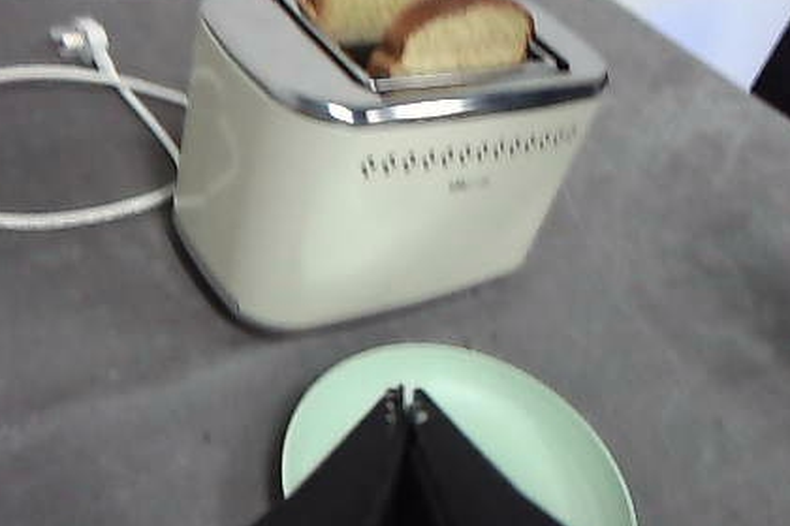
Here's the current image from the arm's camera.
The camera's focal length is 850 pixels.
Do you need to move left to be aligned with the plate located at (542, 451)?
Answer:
No.
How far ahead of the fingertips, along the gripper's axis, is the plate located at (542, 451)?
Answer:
It's 32.2 cm.
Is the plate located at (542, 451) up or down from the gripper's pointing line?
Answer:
Shift down.
